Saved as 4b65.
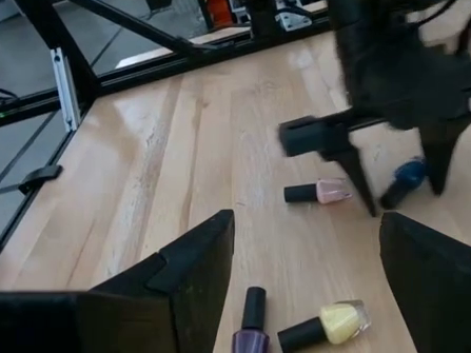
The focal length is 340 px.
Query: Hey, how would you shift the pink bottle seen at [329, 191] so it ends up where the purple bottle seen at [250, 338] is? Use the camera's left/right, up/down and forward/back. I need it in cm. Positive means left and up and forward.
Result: [6.7, -9.3, -8.5]
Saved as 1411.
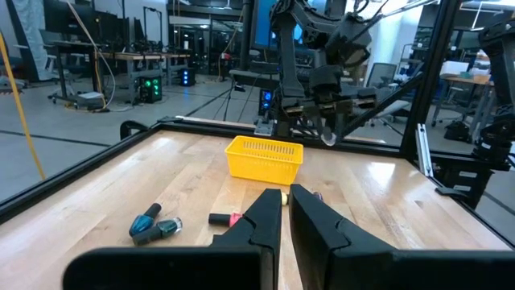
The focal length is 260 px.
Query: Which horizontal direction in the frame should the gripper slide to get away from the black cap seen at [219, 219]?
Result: right
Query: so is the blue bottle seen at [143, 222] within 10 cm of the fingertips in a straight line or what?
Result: No.
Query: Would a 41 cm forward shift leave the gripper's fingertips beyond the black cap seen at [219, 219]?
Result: Yes.
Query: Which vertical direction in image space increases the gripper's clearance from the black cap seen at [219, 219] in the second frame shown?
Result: up
